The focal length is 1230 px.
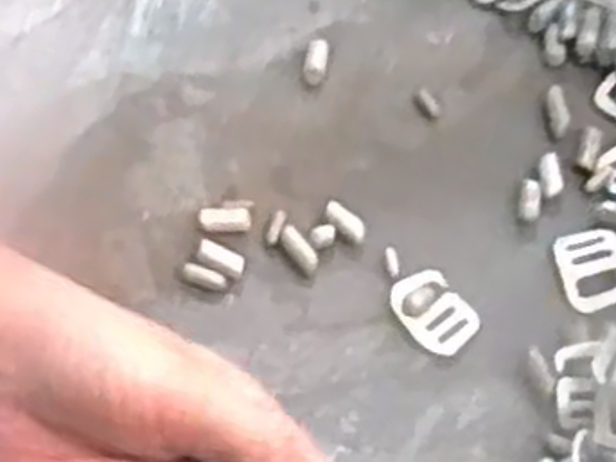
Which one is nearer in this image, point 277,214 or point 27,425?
point 27,425

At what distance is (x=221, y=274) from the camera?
46.9 centimetres

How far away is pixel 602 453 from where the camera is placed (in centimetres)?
44.8

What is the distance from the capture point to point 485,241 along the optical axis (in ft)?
1.642

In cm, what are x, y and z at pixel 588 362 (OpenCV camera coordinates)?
(10.4, 4.9, 46.5)

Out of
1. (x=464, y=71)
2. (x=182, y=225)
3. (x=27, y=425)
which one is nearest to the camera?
(x=27, y=425)

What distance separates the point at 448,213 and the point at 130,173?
0.130 m

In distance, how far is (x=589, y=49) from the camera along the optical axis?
536mm

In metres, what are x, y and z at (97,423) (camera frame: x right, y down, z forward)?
(-0.056, 0.051, 0.325)

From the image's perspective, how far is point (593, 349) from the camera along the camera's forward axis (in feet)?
1.544

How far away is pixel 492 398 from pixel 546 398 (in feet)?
0.065

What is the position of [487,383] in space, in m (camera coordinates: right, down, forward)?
(0.067, 0.057, 0.466)

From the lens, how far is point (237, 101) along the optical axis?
51.4 centimetres

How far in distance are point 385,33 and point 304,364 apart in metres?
0.167

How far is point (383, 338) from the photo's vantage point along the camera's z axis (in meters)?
0.473

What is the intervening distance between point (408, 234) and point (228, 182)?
75 millimetres

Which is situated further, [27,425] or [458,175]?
[458,175]

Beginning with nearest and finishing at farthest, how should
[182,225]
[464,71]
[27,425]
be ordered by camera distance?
[27,425] → [182,225] → [464,71]

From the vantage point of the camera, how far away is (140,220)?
0.483 m

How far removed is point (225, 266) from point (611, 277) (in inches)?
5.97

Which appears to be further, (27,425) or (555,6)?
(555,6)

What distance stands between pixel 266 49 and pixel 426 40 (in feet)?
0.232

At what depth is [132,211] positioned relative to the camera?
48.5 cm
